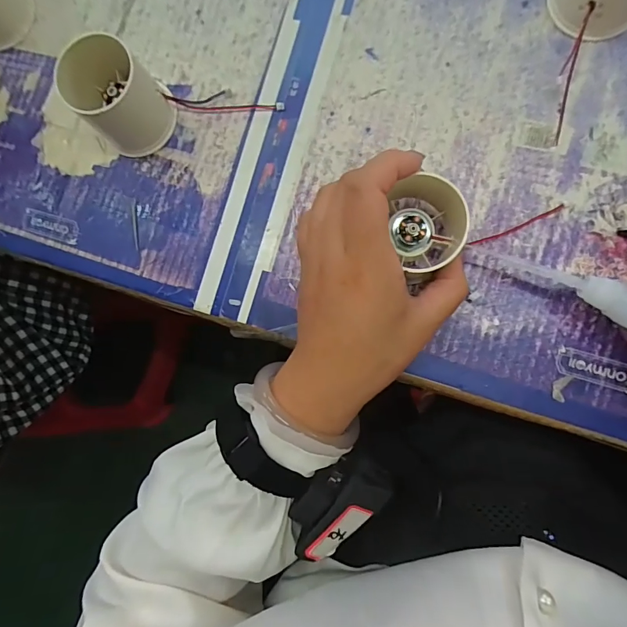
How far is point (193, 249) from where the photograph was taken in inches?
10.76

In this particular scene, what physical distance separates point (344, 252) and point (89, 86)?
0.198 m

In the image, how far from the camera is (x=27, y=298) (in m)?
0.462

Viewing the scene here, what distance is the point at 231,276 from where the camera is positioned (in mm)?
269

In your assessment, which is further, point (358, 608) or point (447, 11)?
point (447, 11)

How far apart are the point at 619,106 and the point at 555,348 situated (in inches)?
6.04

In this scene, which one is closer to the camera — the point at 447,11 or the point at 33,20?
the point at 447,11

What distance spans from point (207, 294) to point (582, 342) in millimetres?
236

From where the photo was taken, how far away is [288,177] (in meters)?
0.269

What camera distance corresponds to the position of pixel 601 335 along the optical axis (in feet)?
0.777

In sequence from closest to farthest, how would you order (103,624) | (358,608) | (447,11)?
(358,608)
(103,624)
(447,11)

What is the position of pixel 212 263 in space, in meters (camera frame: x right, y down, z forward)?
(-0.069, -0.034, 0.272)

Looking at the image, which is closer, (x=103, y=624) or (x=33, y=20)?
(x=103, y=624)

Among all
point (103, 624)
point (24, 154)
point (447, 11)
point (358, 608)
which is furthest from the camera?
point (24, 154)

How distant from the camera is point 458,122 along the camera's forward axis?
25.8cm

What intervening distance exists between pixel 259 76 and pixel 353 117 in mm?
72

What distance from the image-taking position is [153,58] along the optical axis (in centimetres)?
28.7

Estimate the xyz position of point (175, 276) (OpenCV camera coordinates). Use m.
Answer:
(-0.094, -0.025, 0.273)

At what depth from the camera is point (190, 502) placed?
0.237 meters

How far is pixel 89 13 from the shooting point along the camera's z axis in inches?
11.67

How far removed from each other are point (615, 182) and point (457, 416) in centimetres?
19.2

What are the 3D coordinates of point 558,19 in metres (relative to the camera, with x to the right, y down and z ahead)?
(0.153, -0.183, 0.249)

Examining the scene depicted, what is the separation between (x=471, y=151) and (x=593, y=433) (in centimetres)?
18.6
